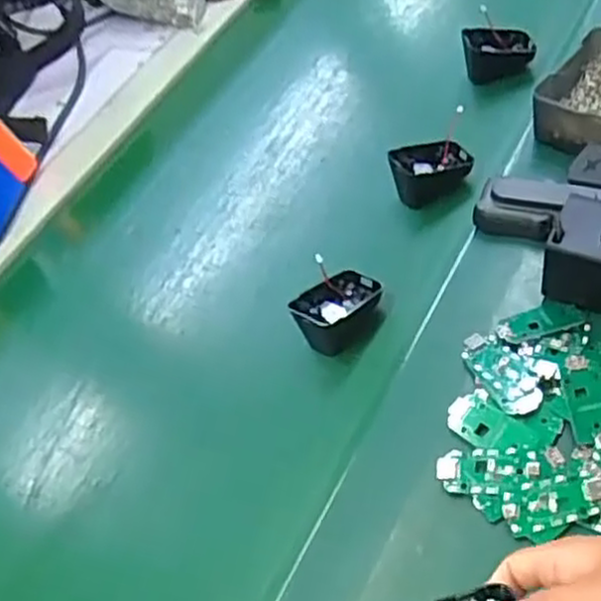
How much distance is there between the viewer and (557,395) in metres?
0.478

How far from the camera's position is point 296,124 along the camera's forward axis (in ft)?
2.592

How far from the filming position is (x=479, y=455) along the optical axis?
46.9 centimetres

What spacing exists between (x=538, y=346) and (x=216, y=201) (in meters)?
0.350

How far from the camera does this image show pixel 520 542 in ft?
1.404

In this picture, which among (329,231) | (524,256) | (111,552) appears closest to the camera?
(524,256)

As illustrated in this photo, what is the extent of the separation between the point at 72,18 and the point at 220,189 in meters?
0.367

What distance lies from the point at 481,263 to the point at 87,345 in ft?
1.486

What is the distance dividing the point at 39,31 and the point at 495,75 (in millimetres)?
547

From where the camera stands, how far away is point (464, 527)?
448 millimetres

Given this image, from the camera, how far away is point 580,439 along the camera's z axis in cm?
45.7

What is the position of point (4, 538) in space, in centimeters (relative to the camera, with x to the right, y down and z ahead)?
(-26.9, 22.8, 76.0)

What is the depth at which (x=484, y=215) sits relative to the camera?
1.963 ft

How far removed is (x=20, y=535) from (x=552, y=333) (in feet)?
1.794

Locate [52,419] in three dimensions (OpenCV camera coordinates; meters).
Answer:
(-0.237, 0.124, 0.813)

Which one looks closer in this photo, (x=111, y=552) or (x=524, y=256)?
(x=524, y=256)

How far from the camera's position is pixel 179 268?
0.693m

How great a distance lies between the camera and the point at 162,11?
3.148 ft

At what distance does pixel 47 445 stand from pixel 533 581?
586mm

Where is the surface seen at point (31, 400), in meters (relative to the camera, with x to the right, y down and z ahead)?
(-0.255, 0.105, 0.813)

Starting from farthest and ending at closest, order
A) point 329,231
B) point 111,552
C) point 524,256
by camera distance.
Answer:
1. point 111,552
2. point 329,231
3. point 524,256

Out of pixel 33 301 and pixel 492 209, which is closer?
pixel 492 209

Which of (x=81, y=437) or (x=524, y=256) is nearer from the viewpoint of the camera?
(x=524, y=256)
